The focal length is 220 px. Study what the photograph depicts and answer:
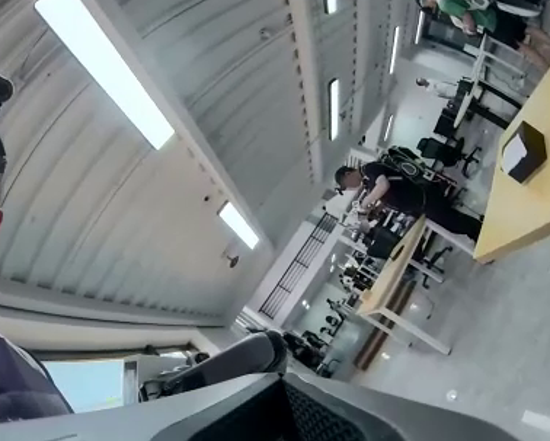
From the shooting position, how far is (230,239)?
333.6 cm

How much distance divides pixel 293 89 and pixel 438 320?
3.356 meters

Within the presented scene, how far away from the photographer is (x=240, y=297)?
4.342 m

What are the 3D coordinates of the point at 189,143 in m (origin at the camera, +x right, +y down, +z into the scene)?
(-0.758, -0.710, 1.936)

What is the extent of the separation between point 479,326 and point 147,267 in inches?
122.51

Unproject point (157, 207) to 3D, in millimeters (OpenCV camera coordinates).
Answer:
(-1149, -158, 2068)

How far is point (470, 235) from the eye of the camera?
157.0 centimetres

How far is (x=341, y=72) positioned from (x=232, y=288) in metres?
4.505

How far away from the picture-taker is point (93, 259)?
5.437ft

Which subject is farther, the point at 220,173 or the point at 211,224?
the point at 211,224

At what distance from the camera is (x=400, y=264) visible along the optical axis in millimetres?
1680

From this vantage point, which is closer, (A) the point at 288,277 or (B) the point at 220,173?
(B) the point at 220,173

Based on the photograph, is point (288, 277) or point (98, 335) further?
point (288, 277)

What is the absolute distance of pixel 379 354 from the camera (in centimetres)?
283.1

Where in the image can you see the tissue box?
[524, 152]

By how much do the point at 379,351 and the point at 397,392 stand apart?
152.6 cm

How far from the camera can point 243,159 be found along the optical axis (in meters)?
2.837

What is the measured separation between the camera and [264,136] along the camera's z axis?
2953mm
